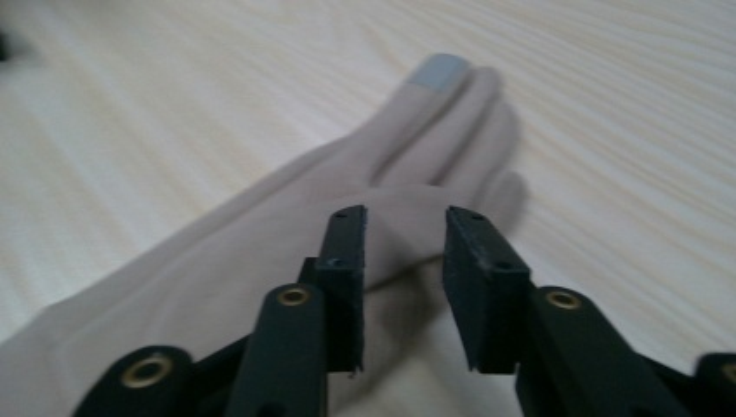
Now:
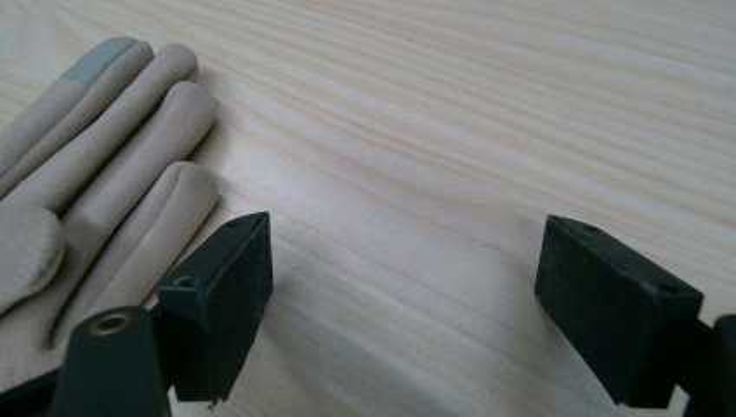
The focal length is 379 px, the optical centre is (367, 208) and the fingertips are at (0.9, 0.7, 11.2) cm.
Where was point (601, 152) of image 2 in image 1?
out of view
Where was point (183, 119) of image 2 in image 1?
[505, 133]
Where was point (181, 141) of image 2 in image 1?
[503, 150]
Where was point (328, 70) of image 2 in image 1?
[598, 105]
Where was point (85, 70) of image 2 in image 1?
[431, 80]
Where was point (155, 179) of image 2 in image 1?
[487, 178]
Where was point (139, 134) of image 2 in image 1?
[472, 139]
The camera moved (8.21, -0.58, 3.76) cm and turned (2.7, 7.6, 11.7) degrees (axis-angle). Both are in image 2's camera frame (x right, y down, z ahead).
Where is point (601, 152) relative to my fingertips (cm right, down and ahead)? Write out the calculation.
Same point in image 1: out of view, so can't triangulate
Estimated depth ~ 12.9 cm
Right of the camera = (x - centre x) * depth / focal length = (601 - 367) * 12.9 / 379 = 8.0 cm
Down from the camera = (y - centre y) * depth / focal length = (152 - 208) * 12.9 / 379 = -1.9 cm
Offset = (right, down, depth) - fingertips = (8.0, -1.9, 12.9) - (0.9, 0.7, 11.2) = (7.1, -2.6, 1.7) cm
Would the fingertips close on that exact spot? no
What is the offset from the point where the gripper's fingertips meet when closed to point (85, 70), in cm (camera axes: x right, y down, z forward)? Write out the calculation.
Same point in image 1: (431, 80)
Lens distortion: small
Corrected for the turn = (431, 80) rotated by (-2.7, -7.6, -11.7) degrees = (355, 96)
Disparity in x = 355 - 85 = 270 px
Pixels from centre = 355 - 367 = -12 px
Depth = (focal length * move right - pixels from centre * move ahead) / disparity = (379 * 8.21 - (-12) * 3.76) / 270 = (3111.59 - (-45.12)) / 270 = 3156.71 / 270 = 11.7 cm
Right of the camera = (x - centre x) * depth / focal length = (85 - 367) * 11.7 / 379 = -8.7 cm
Down from the camera = (y - centre y) * depth / focal length = (70 - 208) * 11.7 / 379 = -4.3 cm
Offset = (right, down, depth) - fingertips = (-8.7, -4.3, 11.7) - (0.9, 0.7, 11.2) = (-9.6, -5.0, 0.5) cm
Would the fingertips close on that exact spot? no
